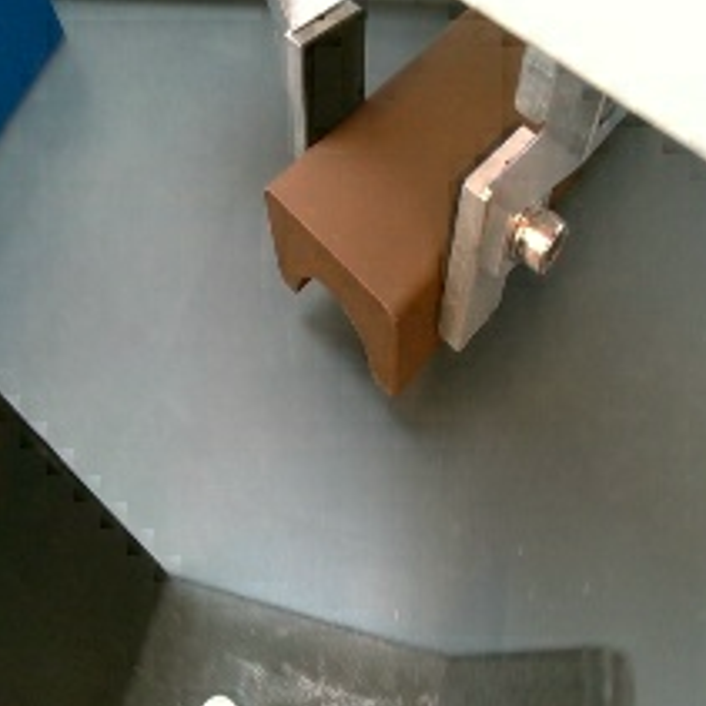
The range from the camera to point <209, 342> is 6.8 in.
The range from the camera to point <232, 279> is 7.3 in.
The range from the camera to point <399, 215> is 5.4 in.
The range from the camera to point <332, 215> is 5.4 in.
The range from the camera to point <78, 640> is 4.0 in.
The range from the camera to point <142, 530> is 5.8 in.
